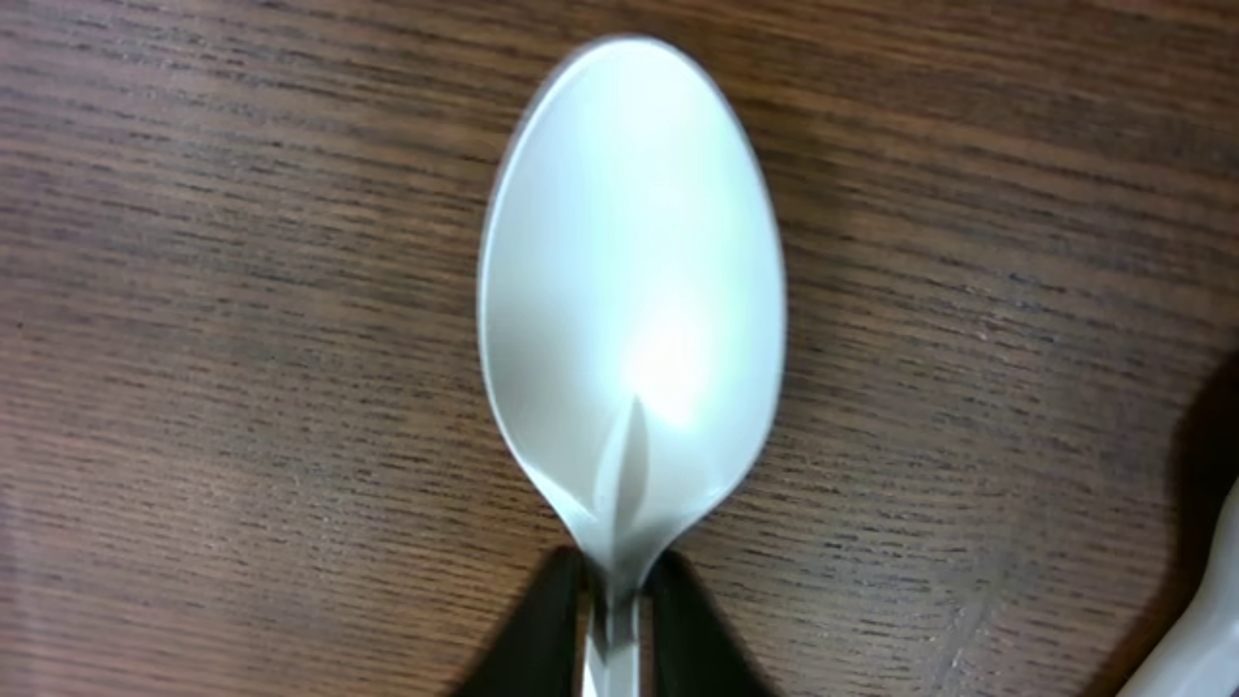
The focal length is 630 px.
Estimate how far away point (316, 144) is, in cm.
8.3
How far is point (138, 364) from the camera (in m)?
0.094
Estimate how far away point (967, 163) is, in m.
0.079
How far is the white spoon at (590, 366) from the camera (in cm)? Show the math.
True size: about 4.1 cm
Endpoints: (483, 366), (781, 366)
Apparent size = 781 - 483 = 298 px
Distance = focal length * true size / apparent size = 630 * 4.1 / 298 = 8.7 cm
